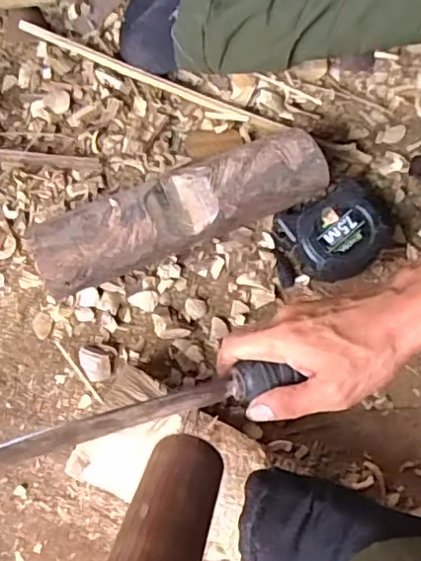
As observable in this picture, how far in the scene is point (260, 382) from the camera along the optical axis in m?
0.409

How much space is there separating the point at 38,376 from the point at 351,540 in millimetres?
298

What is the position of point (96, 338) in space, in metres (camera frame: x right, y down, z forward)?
(-0.111, 0.057, 0.541)

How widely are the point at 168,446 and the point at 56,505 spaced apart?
163 millimetres

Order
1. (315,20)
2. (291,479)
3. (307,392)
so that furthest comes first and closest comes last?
(315,20) → (291,479) → (307,392)

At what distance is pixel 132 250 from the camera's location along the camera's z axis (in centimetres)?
51.3

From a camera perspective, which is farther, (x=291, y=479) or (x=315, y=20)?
(x=315, y=20)

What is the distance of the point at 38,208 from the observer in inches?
22.13

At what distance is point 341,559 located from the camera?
0.432 meters

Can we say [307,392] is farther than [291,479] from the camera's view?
No

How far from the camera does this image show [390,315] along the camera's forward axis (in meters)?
0.385

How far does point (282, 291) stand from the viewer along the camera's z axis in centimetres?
58.4

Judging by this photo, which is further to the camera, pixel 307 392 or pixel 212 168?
pixel 212 168

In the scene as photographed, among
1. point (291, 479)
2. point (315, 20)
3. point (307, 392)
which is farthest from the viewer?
point (315, 20)

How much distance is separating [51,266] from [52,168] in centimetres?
13.0

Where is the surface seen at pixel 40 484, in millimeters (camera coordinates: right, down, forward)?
(-156, 187, 494)

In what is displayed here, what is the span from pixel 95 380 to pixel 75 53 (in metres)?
0.340

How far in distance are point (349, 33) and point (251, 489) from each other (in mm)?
390

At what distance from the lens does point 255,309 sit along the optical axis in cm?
57.3

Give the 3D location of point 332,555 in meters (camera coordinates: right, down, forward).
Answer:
(0.090, 0.210, 0.439)

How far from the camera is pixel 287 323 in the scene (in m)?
0.399

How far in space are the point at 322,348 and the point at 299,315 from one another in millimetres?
30

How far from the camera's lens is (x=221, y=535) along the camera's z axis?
0.475 metres
